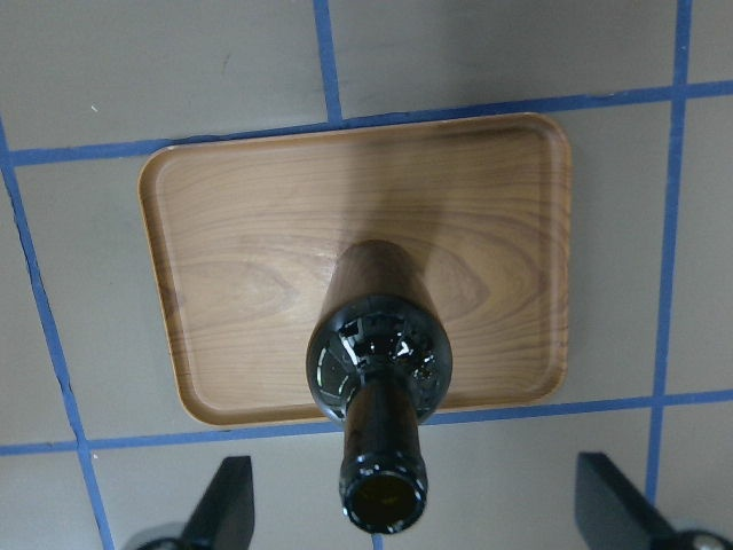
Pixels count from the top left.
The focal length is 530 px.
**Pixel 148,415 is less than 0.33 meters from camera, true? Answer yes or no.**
No

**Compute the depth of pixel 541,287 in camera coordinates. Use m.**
0.411 meters

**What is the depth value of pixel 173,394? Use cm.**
43.9 centimeters

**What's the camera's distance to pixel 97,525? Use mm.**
475 millimeters

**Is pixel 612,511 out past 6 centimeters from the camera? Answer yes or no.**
Yes

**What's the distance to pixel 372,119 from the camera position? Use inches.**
14.9 inches

